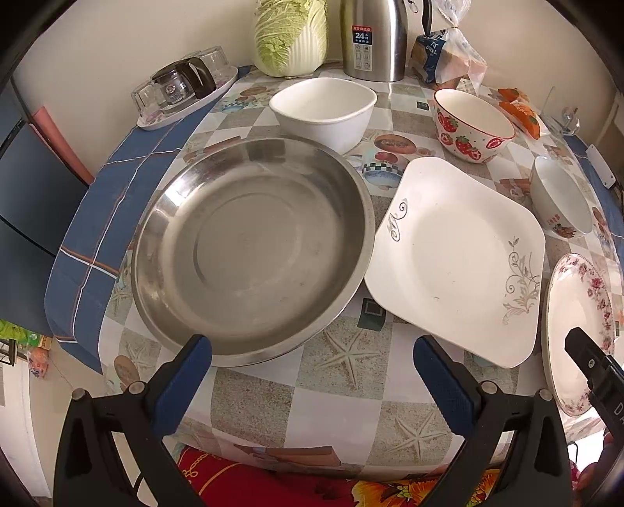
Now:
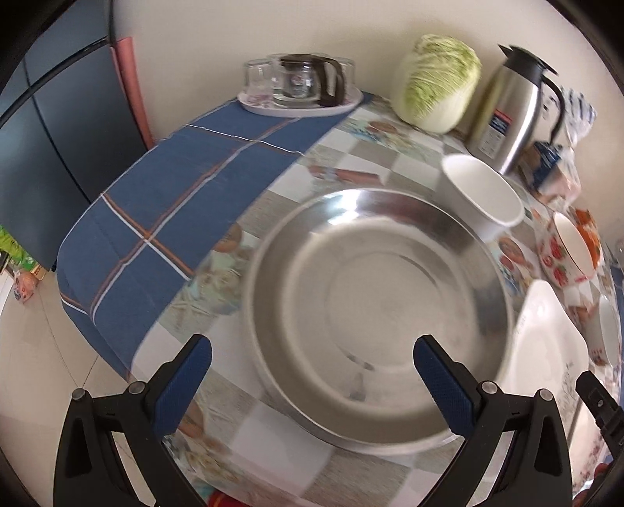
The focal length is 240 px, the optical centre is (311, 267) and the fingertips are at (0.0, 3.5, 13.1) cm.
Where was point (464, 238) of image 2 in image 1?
[306, 151]
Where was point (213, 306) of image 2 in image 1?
[131, 288]
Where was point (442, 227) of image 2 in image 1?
[280, 153]
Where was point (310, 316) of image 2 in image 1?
[184, 270]
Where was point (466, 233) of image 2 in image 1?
[303, 146]
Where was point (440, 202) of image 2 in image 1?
[284, 132]
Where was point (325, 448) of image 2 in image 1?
[211, 372]
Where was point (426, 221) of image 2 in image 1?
[264, 155]
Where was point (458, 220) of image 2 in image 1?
[296, 139]
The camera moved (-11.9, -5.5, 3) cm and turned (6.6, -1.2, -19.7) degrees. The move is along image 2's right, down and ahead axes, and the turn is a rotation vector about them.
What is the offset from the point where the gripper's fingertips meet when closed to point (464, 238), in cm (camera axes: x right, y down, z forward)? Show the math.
In image 1: (306, 151)
Lens distortion: too large to triangulate
Estimated depth: about 20.5 cm
Right of the camera: about 15.5 cm
Down from the camera: about -3.0 cm
Offset = (right, down, depth) - fingertips = (15.5, -3.0, 20.5) - (0.0, 3.5, 13.1) = (15.5, -6.5, 7.4) cm
If I closed now, would that point be between the fingertips? no
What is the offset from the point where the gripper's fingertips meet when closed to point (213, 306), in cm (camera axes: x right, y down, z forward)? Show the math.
In image 1: (131, 288)
Lens distortion: too large to triangulate
Estimated depth: about 19.2 cm
Right of the camera: about -8.4 cm
Down from the camera: about 3.3 cm
Offset = (right, down, depth) - fingertips = (-8.4, 3.3, 19.2) - (0.0, 3.5, 13.1) = (-8.4, -0.2, 6.1) cm
If I closed now, would that point be between the fingertips? no
